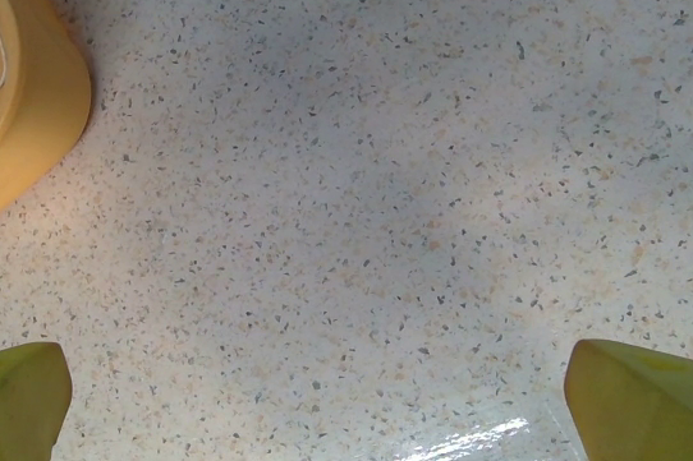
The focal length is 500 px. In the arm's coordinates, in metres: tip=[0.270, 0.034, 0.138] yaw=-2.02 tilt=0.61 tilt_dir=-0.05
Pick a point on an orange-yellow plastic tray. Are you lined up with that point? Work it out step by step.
Orange-yellow plastic tray: pixel (4, 142)
Going straight down, the gripper lands at: (392, 290)
Offset right in the picture ≈ -0.148 m
Offset up in the picture ≈ 0.062 m
Picture right, in the arm's axes = (cos(yaw), sin(yaw)) = (cos(-2.02), sin(-2.02)) = (-0.434, -0.901)
Picture up, in the arm's axes = (-sin(yaw), cos(yaw)) = (0.901, -0.434)
Move = offset right × picture right + offset up × picture up = -0.148 × (-0.434, -0.901) + 0.062 × (0.901, -0.434) = (0.120, 0.106) m
Target = tip + move = (0.270, 0.034) + (0.120, 0.106) = (0.390, 0.140) m
Distance to move = √(0.120² + 0.106²) = 0.160 m
Lined up (within 0.02 m)? 0.160 ≥ 0.02, so no
